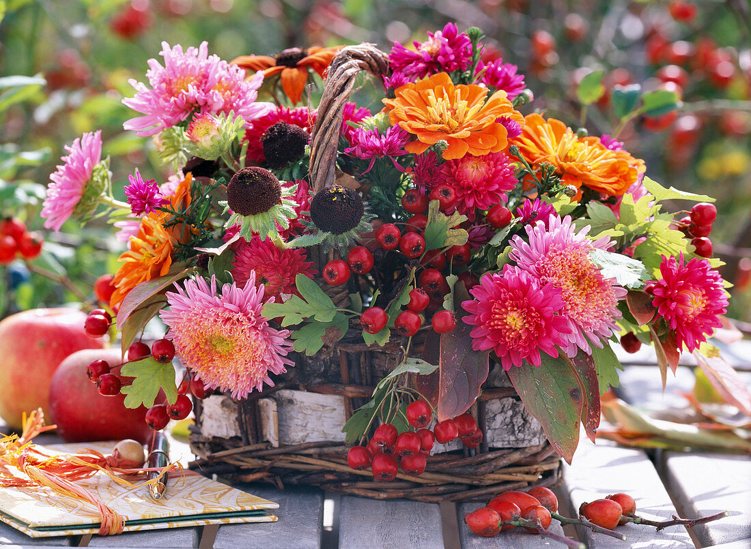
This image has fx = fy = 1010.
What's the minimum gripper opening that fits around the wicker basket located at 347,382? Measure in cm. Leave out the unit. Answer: 27.5
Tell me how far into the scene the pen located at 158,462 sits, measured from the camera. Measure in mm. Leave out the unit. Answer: 658
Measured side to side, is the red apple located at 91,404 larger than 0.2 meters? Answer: No.
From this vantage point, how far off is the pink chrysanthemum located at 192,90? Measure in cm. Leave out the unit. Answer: 63.5
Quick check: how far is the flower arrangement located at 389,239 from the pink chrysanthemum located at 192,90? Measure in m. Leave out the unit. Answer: 0.162
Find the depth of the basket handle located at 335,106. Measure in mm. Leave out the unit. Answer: 599
